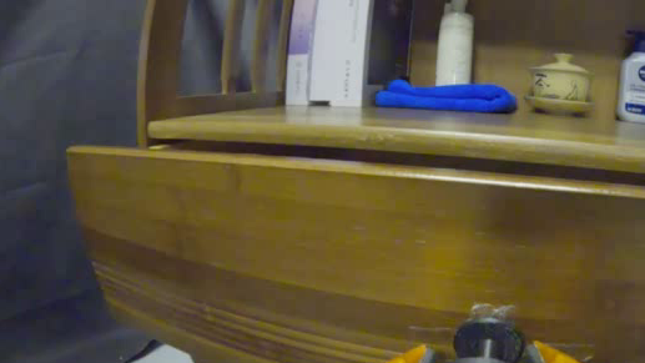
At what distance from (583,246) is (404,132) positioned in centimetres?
11.0

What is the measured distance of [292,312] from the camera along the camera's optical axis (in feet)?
0.56

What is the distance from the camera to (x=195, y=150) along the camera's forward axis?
0.891 feet

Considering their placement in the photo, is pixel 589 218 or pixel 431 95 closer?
pixel 589 218

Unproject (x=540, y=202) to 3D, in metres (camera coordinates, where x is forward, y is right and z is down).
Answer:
(0.115, 0.069, 0.008)

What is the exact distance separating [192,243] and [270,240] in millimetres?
50

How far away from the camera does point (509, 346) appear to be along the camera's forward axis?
10.7 cm

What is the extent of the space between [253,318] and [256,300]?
13mm

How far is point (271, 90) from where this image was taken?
1.457 feet

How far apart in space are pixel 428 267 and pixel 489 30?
1.507ft

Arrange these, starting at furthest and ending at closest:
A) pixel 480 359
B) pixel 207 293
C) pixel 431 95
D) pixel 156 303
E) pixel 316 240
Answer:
pixel 431 95, pixel 156 303, pixel 207 293, pixel 316 240, pixel 480 359

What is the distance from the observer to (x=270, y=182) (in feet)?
0.54

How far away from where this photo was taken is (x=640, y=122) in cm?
36.8

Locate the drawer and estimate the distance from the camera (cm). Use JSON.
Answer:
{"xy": [500, 265], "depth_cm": 12.4}

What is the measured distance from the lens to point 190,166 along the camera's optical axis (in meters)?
0.18

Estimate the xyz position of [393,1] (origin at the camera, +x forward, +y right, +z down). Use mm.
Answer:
(436, 66, -247)

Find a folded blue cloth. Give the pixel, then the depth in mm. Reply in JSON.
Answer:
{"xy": [446, 97], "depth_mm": 376}

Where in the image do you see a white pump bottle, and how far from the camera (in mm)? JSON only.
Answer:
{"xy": [455, 36], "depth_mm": 445}

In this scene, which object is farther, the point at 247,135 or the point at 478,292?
the point at 247,135

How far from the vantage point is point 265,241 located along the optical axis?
0.556 feet

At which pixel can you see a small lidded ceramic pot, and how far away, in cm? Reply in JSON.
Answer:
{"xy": [560, 81], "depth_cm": 37.3}
